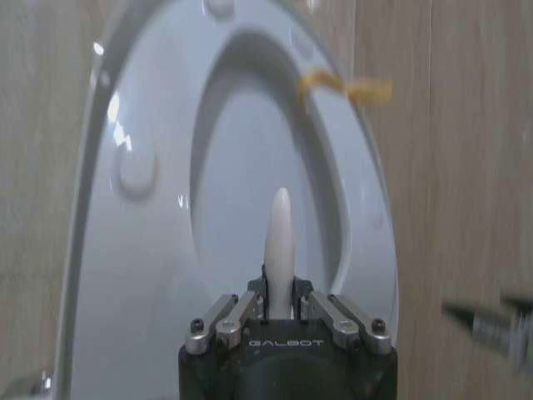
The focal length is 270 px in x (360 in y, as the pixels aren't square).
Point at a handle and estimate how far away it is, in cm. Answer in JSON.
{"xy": [279, 242], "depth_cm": 18.8}
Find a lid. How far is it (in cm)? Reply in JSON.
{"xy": [141, 250], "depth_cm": 21.8}
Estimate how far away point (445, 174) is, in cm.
64.5
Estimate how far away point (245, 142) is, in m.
0.36
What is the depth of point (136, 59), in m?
0.26
